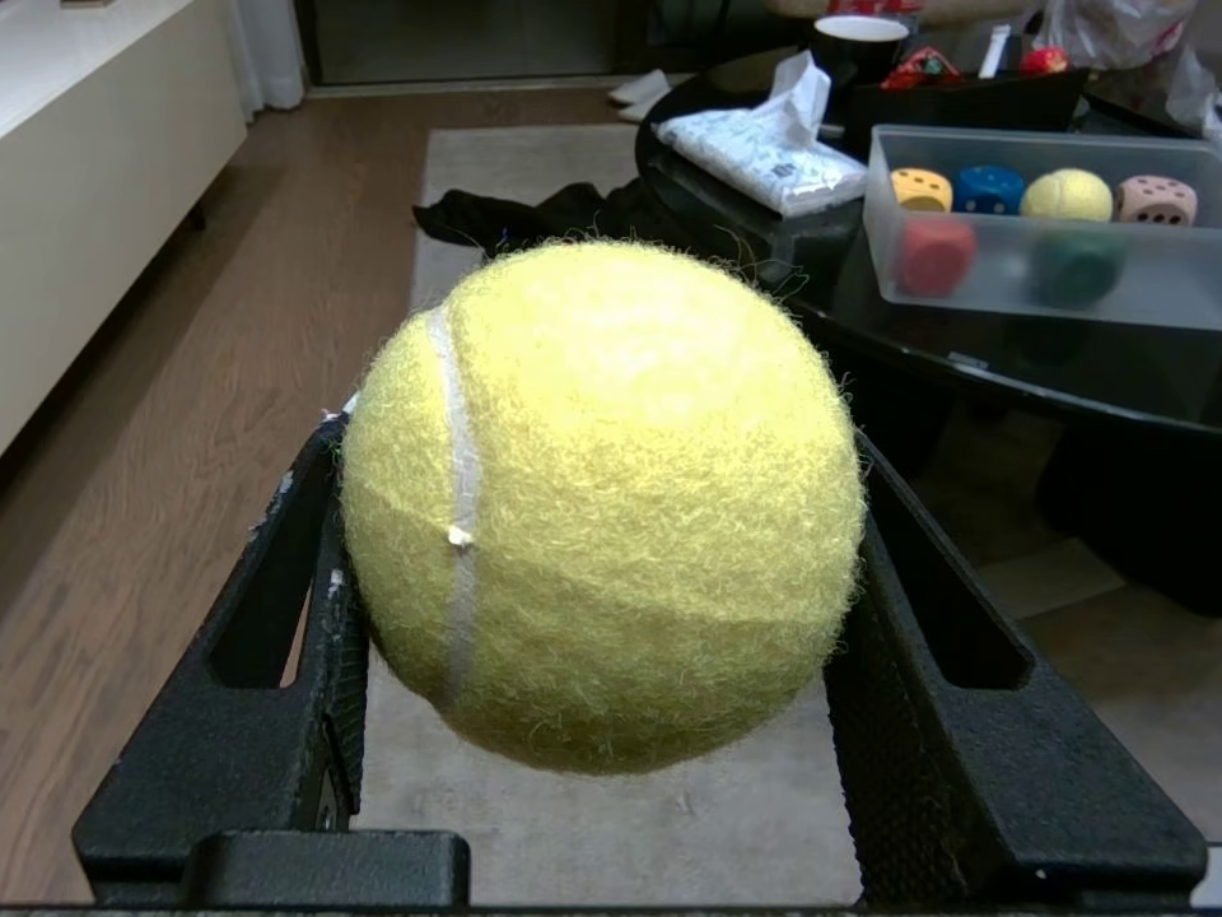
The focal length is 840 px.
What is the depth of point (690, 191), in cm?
77.7
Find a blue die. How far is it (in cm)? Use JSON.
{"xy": [989, 189], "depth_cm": 64.5}
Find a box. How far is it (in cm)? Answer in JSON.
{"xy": [1188, 275], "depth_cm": 55.4}
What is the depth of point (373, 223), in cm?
168.3
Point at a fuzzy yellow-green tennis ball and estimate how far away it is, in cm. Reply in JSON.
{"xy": [1068, 195], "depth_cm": 62.5}
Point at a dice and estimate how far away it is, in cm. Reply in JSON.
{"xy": [1153, 199], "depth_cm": 62.7}
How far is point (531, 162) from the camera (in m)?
1.90
